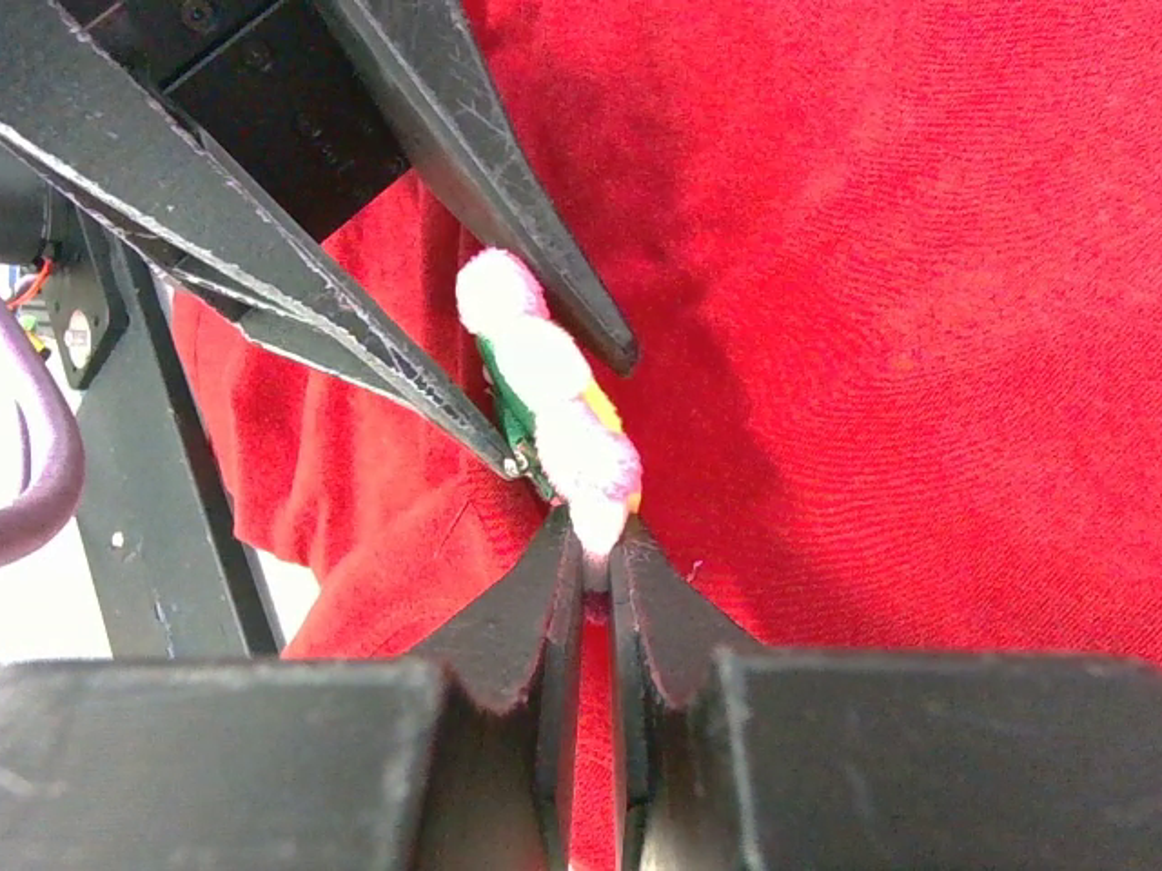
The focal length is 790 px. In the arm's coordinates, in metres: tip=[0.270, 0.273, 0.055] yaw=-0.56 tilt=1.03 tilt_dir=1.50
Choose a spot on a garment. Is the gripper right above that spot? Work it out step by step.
Garment: pixel (981, 231)
Where the gripper would land: (707, 512)
Error right in the image ≈ 0.059 m
Error up in the image ≈ 0.056 m
Image right, in the arm's axes = (cos(yaw), sin(yaw)) = (cos(-0.56), sin(-0.56)) = (0.847, -0.531)
Image up, in the arm's axes = (-sin(yaw), cos(yaw)) = (0.531, 0.847)
Move = error right × image right + error up × image up = 0.059 × (0.847, -0.531) + 0.056 × (0.531, 0.847) = (0.080, 0.016) m
Goal = tip + move = (0.270, 0.273) + (0.080, 0.016) = (0.350, 0.289) m
Distance to move = √(0.080² + 0.016²) = 0.082 m
Lined up (within 0.02 m)? 0.082 ≥ 0.02, so no
